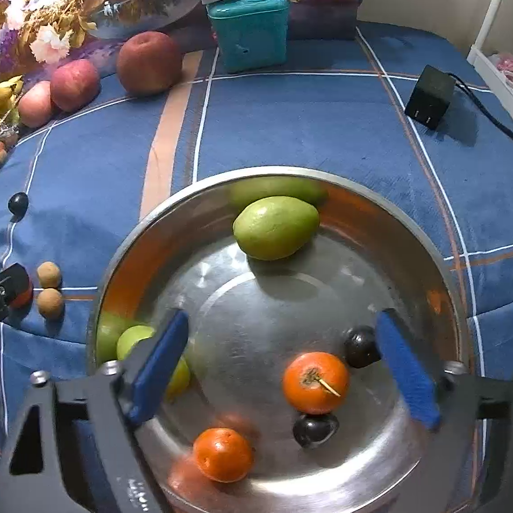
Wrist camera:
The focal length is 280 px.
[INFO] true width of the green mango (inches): 2
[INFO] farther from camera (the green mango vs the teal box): teal box
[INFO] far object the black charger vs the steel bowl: black charger
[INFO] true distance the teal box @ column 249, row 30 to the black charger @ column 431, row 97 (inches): 7
